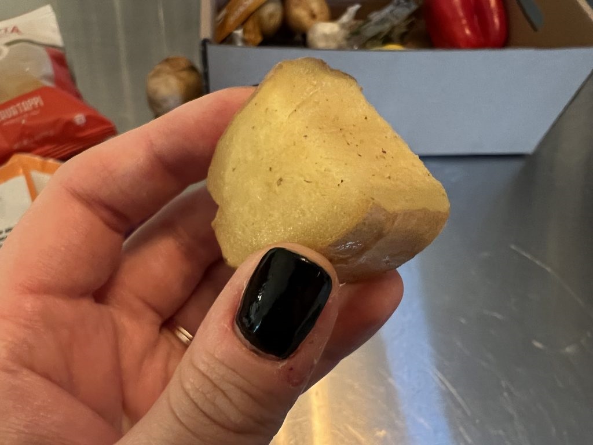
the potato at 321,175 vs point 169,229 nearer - The potato at 321,175
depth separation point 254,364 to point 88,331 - 4 centimetres
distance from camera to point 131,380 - 19 centimetres
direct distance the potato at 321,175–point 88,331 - 7 centimetres
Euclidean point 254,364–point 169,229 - 8 centimetres
